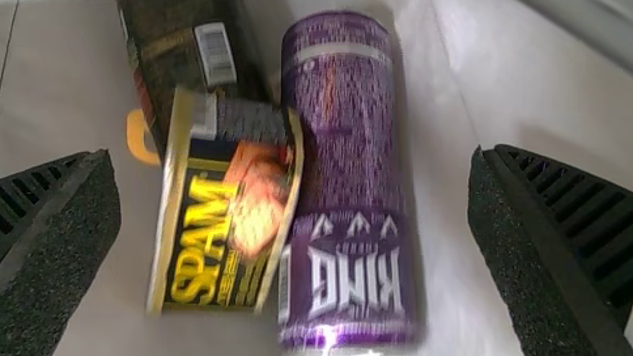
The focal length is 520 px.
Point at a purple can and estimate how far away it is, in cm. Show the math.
Location: (345, 130)
Opposite edges: (338, 10), (352, 349)
Size in the image = √((352 - 338)² + (349 - 10)²) = 339 px
Physical size ≈ 15.8 cm
Depth = focal length × physical size / size in the image = 520 × 15.8 / 339 = 24.2 cm
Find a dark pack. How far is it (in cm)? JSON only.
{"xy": [188, 45], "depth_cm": 25.4}
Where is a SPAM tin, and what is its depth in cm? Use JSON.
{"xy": [225, 208], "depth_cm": 20.4}
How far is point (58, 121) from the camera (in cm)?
27.9
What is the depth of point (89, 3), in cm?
32.2
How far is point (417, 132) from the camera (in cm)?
27.5
